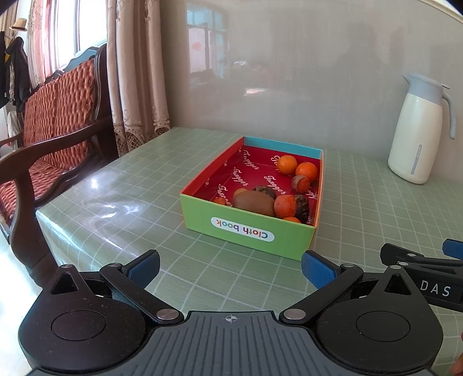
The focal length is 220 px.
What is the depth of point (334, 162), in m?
0.476
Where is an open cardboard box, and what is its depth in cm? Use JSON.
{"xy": [246, 228], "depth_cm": 24.8}
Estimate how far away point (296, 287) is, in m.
0.214
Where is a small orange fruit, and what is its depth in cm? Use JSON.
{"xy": [285, 206], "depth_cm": 26.9}
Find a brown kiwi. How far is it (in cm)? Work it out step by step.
Position in the image: (254, 203)
Opposite edges: (233, 196), (273, 206)
Size in the image = sqrt((273 - 233)**2 + (206 - 196)**2) = 41 px
Actual size ~ 5.4 cm
Distance from the camera = focal length * actual size / size in the image = 220 * 5.4 / 41 = 29.0 cm
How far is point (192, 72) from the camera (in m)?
0.635
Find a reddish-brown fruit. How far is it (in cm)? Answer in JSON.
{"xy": [301, 183], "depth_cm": 35.2}
